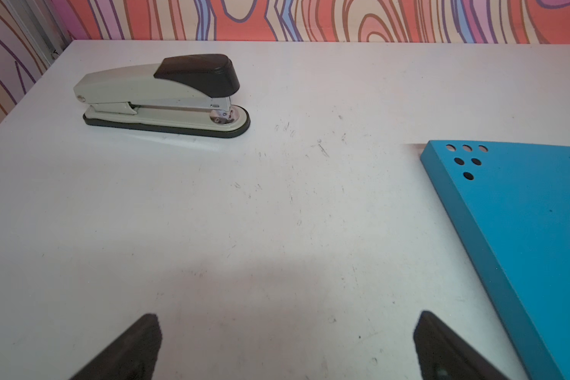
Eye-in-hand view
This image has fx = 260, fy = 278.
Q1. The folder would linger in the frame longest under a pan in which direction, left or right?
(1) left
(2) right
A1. 2

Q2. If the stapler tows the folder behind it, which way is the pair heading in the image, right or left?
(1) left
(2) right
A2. 1

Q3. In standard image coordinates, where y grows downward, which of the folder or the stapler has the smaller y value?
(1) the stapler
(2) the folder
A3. 1

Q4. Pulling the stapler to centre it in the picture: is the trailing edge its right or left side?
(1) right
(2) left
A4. 2

